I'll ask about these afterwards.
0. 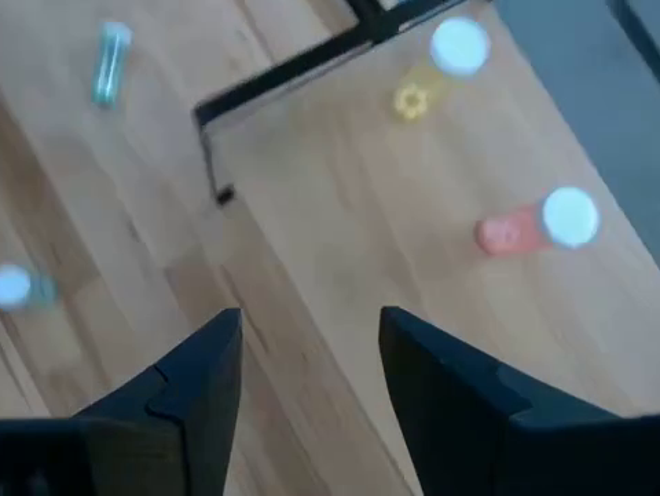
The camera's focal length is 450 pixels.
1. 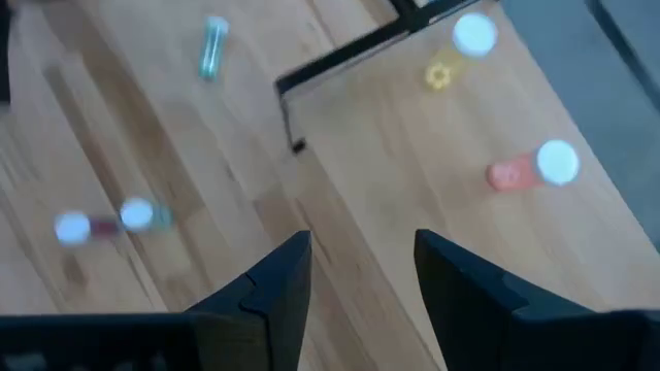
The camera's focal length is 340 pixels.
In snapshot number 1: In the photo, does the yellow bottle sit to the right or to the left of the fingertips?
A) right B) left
A) right
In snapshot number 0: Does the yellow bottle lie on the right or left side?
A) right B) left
A) right
